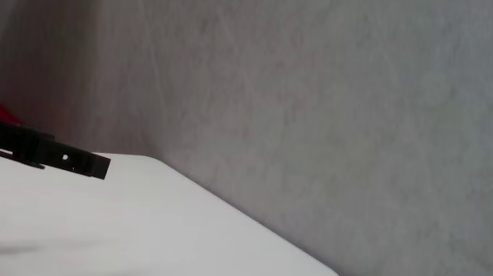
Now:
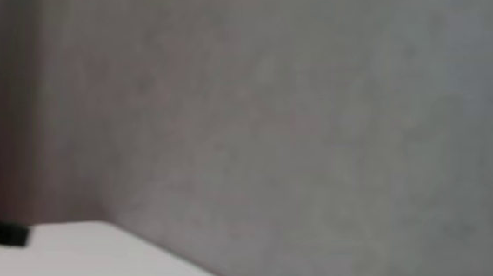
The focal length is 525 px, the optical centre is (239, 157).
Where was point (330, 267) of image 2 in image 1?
[387, 232]
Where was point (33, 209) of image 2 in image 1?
[81, 136]
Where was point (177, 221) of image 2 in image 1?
[229, 166]
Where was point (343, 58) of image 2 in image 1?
[433, 15]
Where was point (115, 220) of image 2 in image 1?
[163, 156]
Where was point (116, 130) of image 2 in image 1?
[173, 66]
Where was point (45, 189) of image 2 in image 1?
[95, 118]
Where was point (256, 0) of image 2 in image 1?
out of view
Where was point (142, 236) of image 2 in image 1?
[190, 176]
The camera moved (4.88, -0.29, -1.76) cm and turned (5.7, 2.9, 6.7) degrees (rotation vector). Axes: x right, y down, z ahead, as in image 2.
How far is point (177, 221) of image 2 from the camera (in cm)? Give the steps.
In image 1: (229, 166)
Lens distortion: small
Without the rotation = (229, 166) rotated by (-5.7, -2.9, -6.7) degrees = (206, 221)
Parallax in x = 206 - 177 = 29 px
Pixels from centre = 206 - 239 = -33 px
Depth = (focal length · move right - pixels from centre · move ahead) / parallax = (525 · 4.88 - (-33) · (-1.76)) / 29 = (2562 - 58.08) / 29 = 2503.92 / 29 = 86.3 cm
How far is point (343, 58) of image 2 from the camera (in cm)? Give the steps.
In image 1: (433, 15)
Lens distortion: small
Without the rotation = (433, 15) rotated by (-5.7, -2.9, -6.7) degrees = (385, 52)
Parallax in x = 385 - 343 = 42 px
Pixels from centre = 385 - 239 = 146 px
Depth = (focal length · move right - pixels from centre · move ahead) / parallax = (525 · 4.88 - 146 · (-1.76)) / 42 = (2562 - (-256.96)) / 42 = 2818.96 / 42 = 67.1 cm
